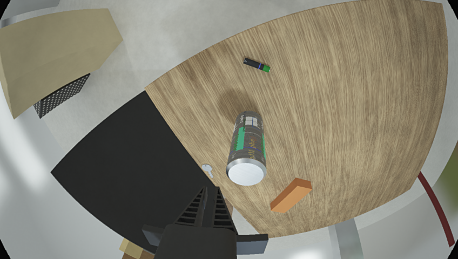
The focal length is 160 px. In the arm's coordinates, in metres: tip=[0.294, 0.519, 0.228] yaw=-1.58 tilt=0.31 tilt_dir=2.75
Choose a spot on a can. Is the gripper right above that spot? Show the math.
Can: at (247, 150)
Spot straight below the gripper: (232, 109)
Error right in the picture ≈ 0.033 m
Error up in the picture ≈ 0.003 m
Picture right, in the arm's axes = (cos(yaw), sin(yaw)) = (cos(-1.58), sin(-1.58)) = (-0.009, -1.000)
Picture up, in the arm's axes = (-sin(yaw), cos(yaw)) = (1.000, -0.009)
Move = error right × picture right + error up × picture up = 0.033 × (-0.009, -1.000) + 0.003 × (1.000, -0.009) = (0.003, -0.033) m
New position = tip + move = (0.294, 0.519) + (0.003, -0.033) = (0.297, 0.486) m
Length of the move = √(0.003² + (-0.033)²) = 0.033 m
Lined up (within 0.02 m)? 0.033 ≥ 0.02, so no
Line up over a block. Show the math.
Block: at (291, 195)
Spot straight below the gripper: (232, 109)
Error right in the picture ≈ 0.172 m
Error up in the picture ≈ -0.224 m
Picture right, in the arm's axes = (cos(yaw), sin(yaw)) = (cos(-1.58), sin(-1.58)) = (-0.009, -1.000)
Picture up, in the arm's axes = (-sin(yaw), cos(yaw)) = (1.000, -0.009)
Move = error right × picture right + error up × picture up = 0.172 × (-0.009, -1.000) + (-0.224) × (1.000, -0.009) = (-0.226, -0.170) m
New position = tip + move = (0.294, 0.519) + (-0.226, -0.170) = (0.068, 0.349) m
Length of the move = √((-0.226)² + (-0.170)²) = 0.283 m
Already lined up (within 0.02 m)? 0.283 ≥ 0.02, so no
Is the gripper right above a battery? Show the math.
Battery: at (256, 65)
Spot straight below the gripper: (232, 109)
Error right in the picture ≈ 0.038 m
Error up in the picture ≈ 0.089 m
Picture right, in the arm's axes = (cos(yaw), sin(yaw)) = (cos(-1.58), sin(-1.58)) = (-0.009, -1.000)
Picture up, in the arm's axes = (-sin(yaw), cos(yaw)) = (1.000, -0.009)
Move = error right × picture right + error up × picture up = 0.038 × (-0.009, -1.000) + 0.089 × (1.000, -0.009) = (0.089, -0.039) m
New position = tip + move = (0.294, 0.519) + (0.089, -0.039) = (0.383, 0.480) m
Length of the move = √(0.089² + (-0.039)²) = 0.097 m
Lined up (within 0.02 m)? 0.097 ≥ 0.02, so no
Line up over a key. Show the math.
Key: at (207, 168)
Spot straight below the gripper: (232, 109)
Error right in the picture ≈ -0.057 m
Error up in the picture ≈ -0.170 m
Picture right, in the arm's axes = (cos(yaw), sin(yaw)) = (cos(-1.58), sin(-1.58)) = (-0.009, -1.000)
Picture up, in the arm's axes = (-sin(yaw), cos(yaw)) = (1.000, -0.009)
Move = error right × picture right + error up × picture up = -0.057 × (-0.009, -1.000) + (-0.170) × (1.000, -0.009) = (-0.169, 0.059) m
New position = tip + move = (0.294, 0.519) + (-0.169, 0.059) = (0.125, 0.578) m
Length of the move = √((-0.169)² + 0.059²) = 0.179 m
Already lined up (within 0.02 m)? 0.179 ≥ 0.02, so no
